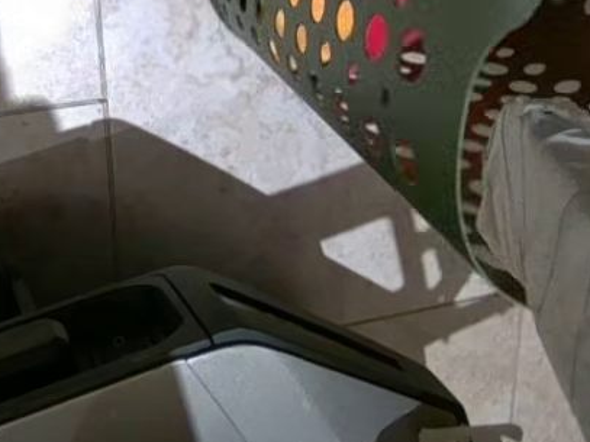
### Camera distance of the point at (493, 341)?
approx. 0.880m

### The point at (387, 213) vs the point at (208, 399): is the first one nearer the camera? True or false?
false

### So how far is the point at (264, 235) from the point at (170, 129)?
approx. 0.113m

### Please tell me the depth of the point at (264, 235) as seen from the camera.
approx. 0.725m

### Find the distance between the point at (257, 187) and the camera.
approx. 0.716m

